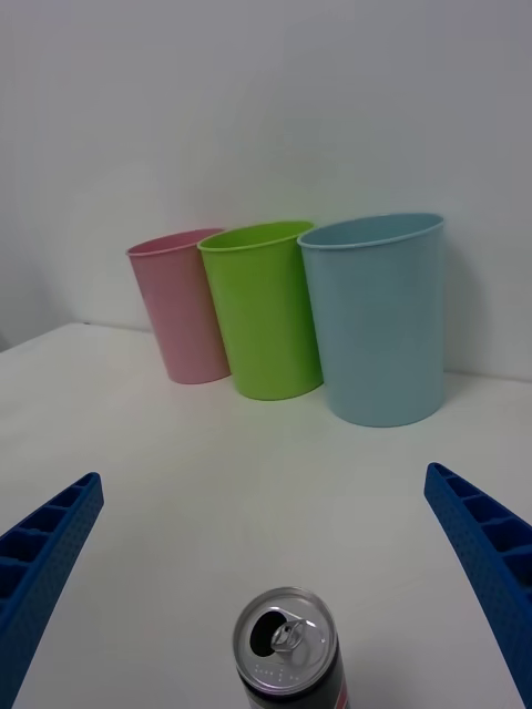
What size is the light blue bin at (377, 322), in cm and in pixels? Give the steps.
Actual size: about 26.6 cm
Edges: (368, 218), (406, 425)
Size in pixels = sqrt((406 - 368)^2 + (425 - 218)^2) = 210 px
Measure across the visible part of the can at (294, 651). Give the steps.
Actual size: about 5.0 cm
Edges: (236, 662), (338, 643)
Size in pixels = sqrt((338 - 236)^2 + (662 - 643)^2) = 104 px
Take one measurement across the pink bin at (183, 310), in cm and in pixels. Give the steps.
Actual size: about 25.9 cm
Edges: (174, 234), (182, 384)
Size in pixels = sqrt((182 - 174)^2 + (384 - 234)^2) = 150 px
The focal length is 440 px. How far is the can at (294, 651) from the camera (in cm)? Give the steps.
Depth = focal length * actual size / size in pixels = 440 * 5.0 / 104 = 21.2 cm
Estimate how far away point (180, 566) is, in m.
0.387
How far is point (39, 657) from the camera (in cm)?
33.2
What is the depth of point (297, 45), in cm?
53.7
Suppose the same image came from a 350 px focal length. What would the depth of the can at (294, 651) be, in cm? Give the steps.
Depth = focal length * actual size / size in pixels = 350 * 5.0 / 104 = 16.8 cm
